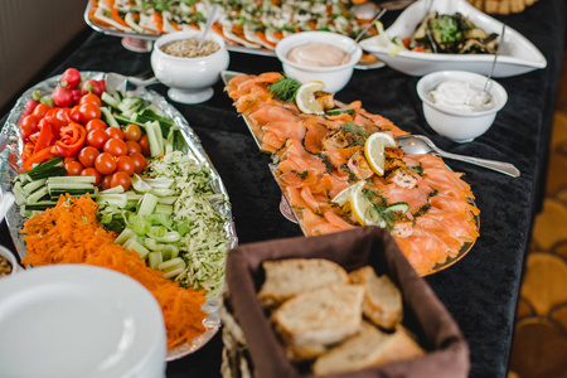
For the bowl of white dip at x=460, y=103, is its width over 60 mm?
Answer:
yes
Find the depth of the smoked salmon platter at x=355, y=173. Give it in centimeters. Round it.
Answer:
98 cm
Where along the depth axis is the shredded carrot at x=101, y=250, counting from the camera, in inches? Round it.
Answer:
34 in
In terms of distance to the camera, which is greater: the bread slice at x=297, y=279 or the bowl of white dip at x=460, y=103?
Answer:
the bowl of white dip
